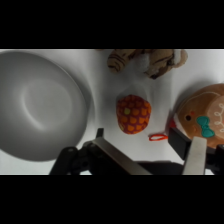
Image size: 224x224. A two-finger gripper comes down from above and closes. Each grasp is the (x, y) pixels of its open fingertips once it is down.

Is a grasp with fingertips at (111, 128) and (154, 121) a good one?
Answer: Yes

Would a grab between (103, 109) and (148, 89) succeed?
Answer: No

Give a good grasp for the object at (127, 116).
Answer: [[111, 123], [154, 101]]

